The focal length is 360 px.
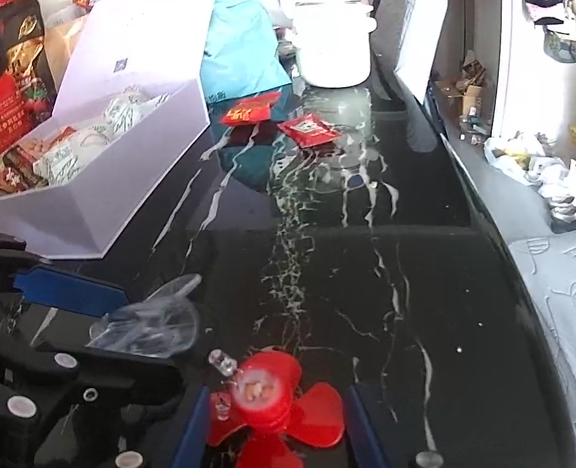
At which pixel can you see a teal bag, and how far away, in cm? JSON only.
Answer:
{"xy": [240, 42], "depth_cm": 42.3}

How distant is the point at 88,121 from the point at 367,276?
40.6cm

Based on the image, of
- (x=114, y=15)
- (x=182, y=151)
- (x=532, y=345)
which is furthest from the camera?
(x=114, y=15)

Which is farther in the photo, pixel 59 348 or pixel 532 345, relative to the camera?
pixel 532 345

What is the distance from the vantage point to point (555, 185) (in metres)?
1.465

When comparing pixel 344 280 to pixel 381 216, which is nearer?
pixel 344 280

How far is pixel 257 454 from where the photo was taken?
112 millimetres

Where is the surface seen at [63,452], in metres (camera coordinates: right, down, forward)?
(-0.098, 0.091, 0.113)

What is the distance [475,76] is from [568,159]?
2.565 feet

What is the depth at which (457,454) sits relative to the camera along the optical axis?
0.102 meters

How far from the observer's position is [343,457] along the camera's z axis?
0.108 meters

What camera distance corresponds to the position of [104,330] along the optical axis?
0.143m

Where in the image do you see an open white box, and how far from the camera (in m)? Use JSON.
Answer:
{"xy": [92, 195], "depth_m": 0.211}

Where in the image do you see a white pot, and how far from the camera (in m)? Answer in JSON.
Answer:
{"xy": [334, 42], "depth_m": 0.393}

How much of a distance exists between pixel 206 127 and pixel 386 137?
0.192 metres

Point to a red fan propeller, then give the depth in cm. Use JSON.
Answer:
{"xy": [275, 418], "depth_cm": 10.2}

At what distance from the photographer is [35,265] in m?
0.136

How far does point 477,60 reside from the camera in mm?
1994

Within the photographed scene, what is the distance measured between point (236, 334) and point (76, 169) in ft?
0.620

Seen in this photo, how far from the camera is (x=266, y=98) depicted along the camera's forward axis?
0.387 meters

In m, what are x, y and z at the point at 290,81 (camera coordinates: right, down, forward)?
(0.005, -0.225, 0.500)
